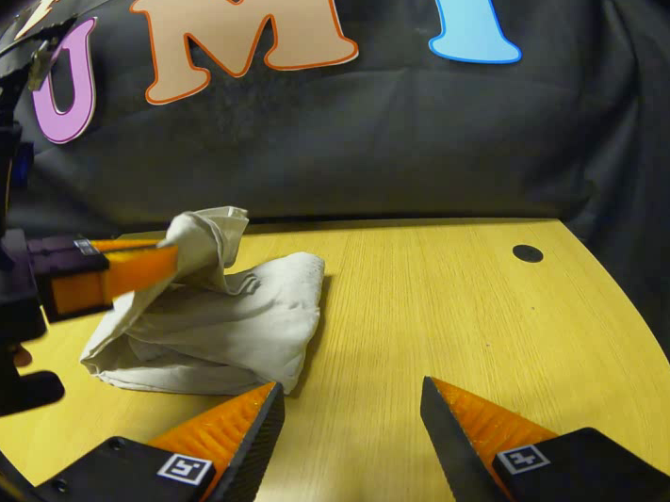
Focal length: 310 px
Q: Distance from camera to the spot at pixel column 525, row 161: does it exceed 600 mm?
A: no
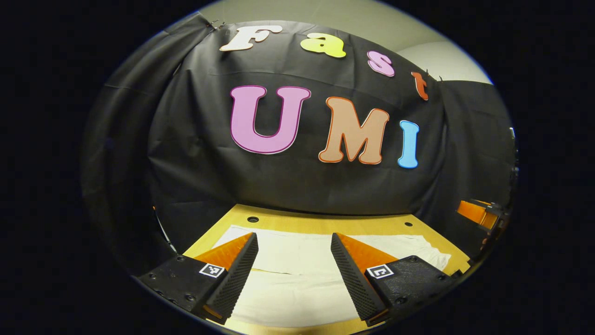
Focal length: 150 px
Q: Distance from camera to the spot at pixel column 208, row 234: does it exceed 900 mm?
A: no
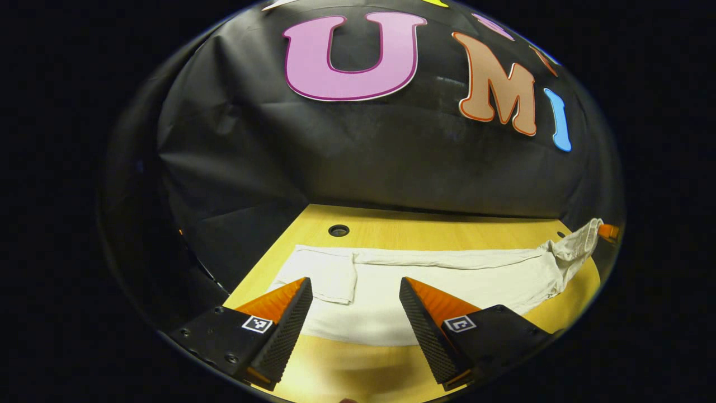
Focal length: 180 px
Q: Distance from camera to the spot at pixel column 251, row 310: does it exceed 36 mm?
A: yes
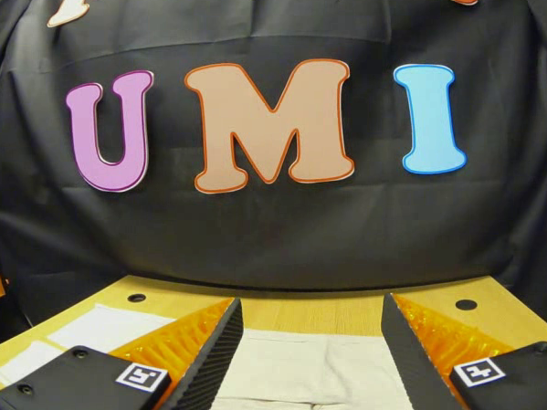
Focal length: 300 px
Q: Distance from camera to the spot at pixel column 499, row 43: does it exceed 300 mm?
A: yes
